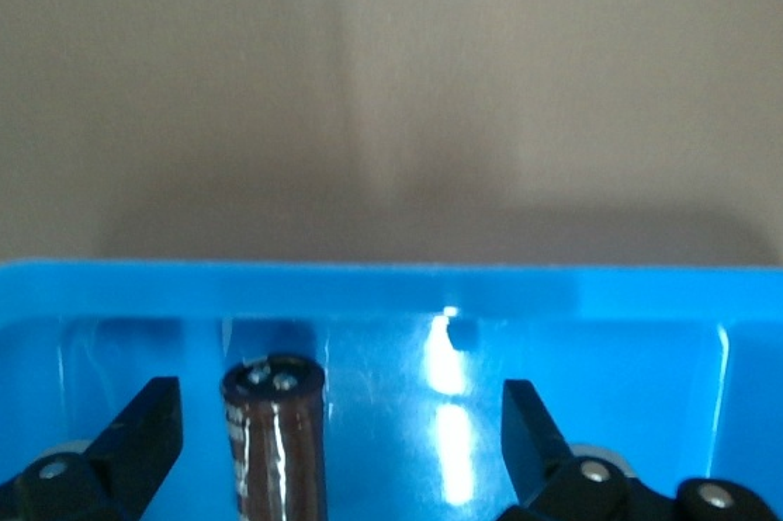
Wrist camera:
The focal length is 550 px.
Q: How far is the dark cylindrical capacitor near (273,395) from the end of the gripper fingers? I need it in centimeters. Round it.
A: 3
